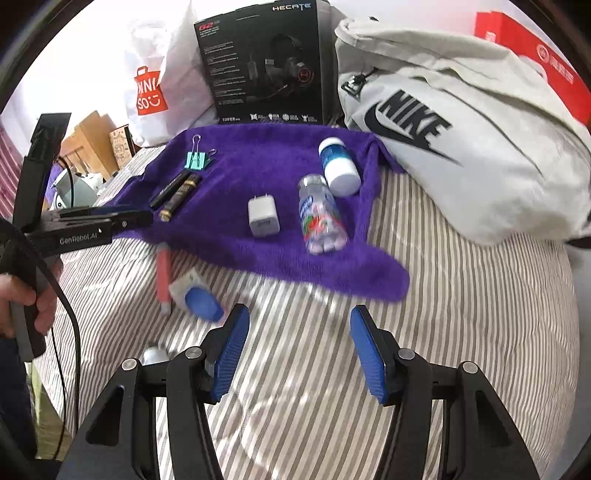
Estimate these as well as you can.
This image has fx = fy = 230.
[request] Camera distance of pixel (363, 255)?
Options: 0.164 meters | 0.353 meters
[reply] 0.164 meters
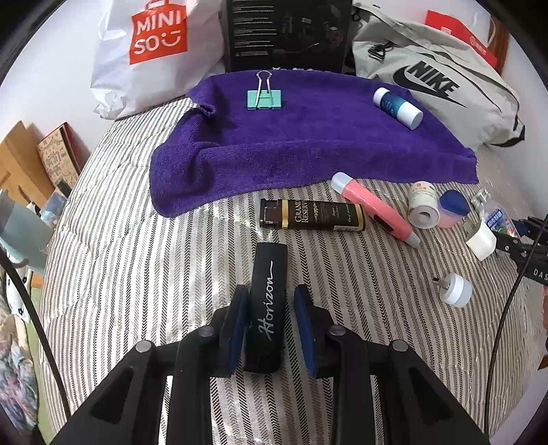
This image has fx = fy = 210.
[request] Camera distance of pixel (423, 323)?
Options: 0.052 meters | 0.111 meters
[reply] 0.111 meters
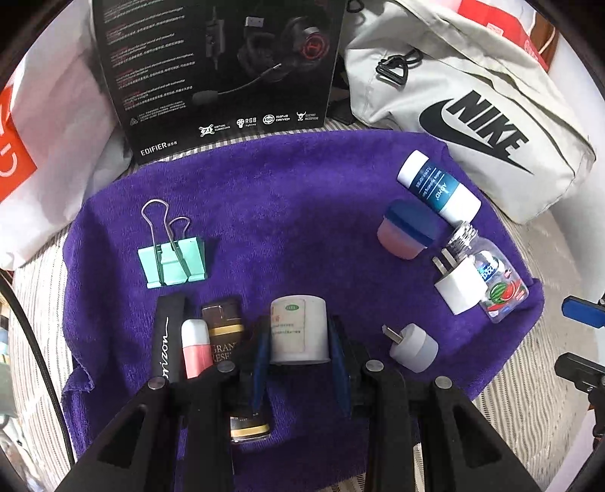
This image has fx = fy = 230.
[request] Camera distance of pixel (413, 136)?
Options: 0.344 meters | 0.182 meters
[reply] 0.182 meters
